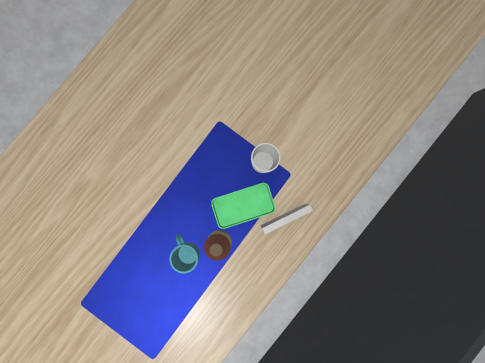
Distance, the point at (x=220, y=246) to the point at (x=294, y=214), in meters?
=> about 0.21 m
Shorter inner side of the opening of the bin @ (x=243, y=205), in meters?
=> about 0.08 m
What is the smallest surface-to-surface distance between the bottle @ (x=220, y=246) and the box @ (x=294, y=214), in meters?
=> about 0.09 m
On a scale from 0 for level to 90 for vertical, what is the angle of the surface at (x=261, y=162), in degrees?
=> about 0 degrees
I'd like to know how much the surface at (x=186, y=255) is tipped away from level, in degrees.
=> about 0 degrees
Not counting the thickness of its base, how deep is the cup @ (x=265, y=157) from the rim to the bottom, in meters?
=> about 0.11 m
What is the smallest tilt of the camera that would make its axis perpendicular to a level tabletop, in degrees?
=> about 3 degrees
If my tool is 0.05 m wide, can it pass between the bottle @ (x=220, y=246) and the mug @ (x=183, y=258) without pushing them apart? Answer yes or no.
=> no
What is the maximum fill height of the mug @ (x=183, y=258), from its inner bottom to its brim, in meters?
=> about 0.08 m
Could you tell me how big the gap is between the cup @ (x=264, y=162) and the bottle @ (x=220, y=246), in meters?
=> about 0.19 m
